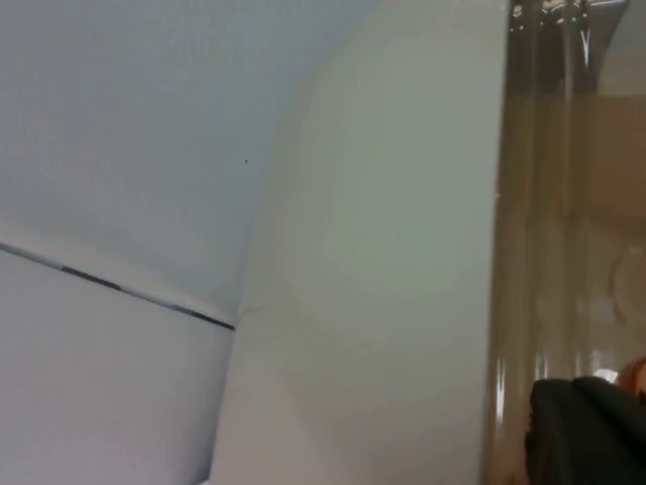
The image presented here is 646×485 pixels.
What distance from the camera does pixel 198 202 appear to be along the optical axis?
416mm

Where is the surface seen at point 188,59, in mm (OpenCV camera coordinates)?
(-89, -124, 399)

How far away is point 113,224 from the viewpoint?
359mm

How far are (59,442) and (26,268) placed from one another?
0.112 meters

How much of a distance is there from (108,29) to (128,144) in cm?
6.5

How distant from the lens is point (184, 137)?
0.409 meters

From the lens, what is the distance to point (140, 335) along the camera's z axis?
391 mm

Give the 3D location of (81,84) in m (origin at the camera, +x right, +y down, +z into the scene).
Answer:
(-0.131, -0.090, 0.334)

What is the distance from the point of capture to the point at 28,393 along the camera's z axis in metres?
0.333

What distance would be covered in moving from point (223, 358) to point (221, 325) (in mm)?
29

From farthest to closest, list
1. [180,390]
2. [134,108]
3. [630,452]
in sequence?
[180,390] → [134,108] → [630,452]

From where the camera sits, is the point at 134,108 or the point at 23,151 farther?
the point at 134,108

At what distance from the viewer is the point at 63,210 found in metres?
0.333

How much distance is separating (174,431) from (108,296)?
133 mm

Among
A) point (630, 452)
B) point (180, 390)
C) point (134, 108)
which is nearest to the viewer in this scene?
point (630, 452)

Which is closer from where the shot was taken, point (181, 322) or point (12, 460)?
point (12, 460)

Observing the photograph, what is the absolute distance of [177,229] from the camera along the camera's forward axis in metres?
0.397

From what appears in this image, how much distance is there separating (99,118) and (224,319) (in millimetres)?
172

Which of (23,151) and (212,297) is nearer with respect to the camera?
(23,151)

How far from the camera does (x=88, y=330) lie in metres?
0.355

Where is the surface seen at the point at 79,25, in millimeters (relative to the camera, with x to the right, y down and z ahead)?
(-128, -117, 322)

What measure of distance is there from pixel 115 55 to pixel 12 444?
8.61 inches

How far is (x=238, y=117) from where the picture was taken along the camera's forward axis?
1.476ft
